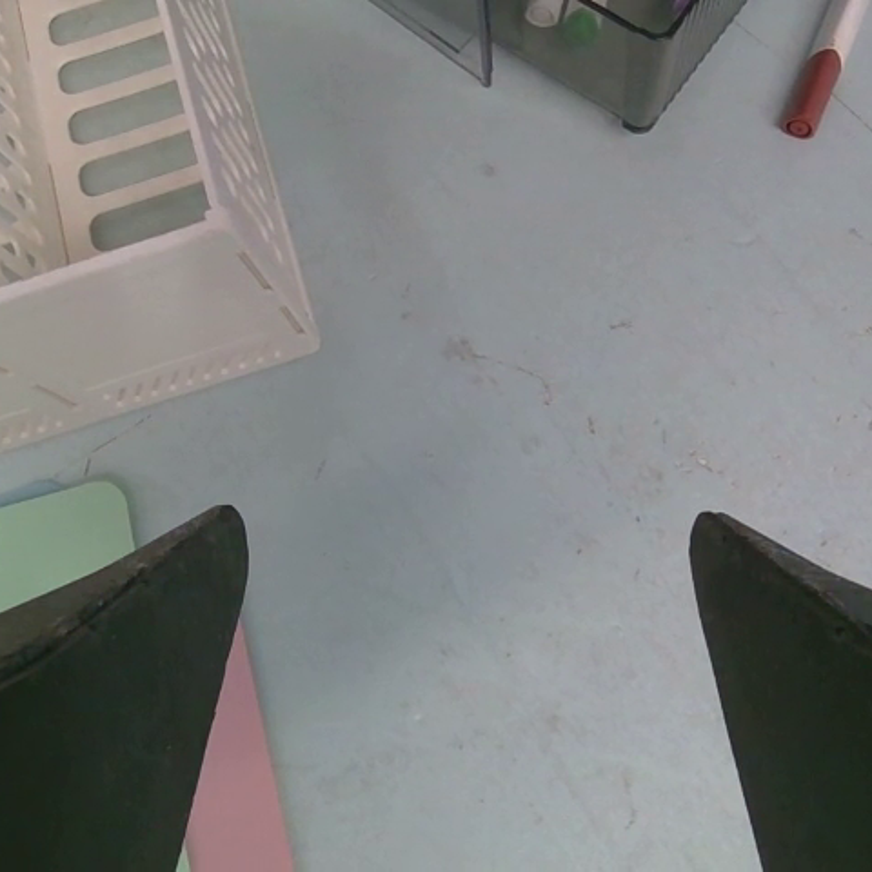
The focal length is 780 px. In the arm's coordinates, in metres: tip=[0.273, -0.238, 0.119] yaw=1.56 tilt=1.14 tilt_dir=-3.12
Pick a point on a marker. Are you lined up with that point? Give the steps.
Marker: pixel (811, 95)
Where the gripper would land if lowered vertically: (487, 578)
Gap right in the image: about 0.117 m
Gap up in the image: about 0.168 m
Image right, in the arm's axes = (cos(yaw), sin(yaw)) = (cos(1.56), sin(1.56)) = (0.011, 1.000)
Image up, in the arm's axes = (-sin(yaw), cos(yaw)) = (-1.000, 0.011)
Move = gap right * image right + gap up * image up = 0.117 * (0.011, 1.000) + 0.168 * (-1.000, 0.011) = (-0.167, 0.119) m
Target = tip + move = (0.273, -0.238) + (-0.167, 0.119) = (0.106, -0.119) m
Distance to move = sqrt((-0.167)^2 + 0.119^2) = 0.205 m
Lined up (within 0.02 m)? 0.205 >= 0.02, so no
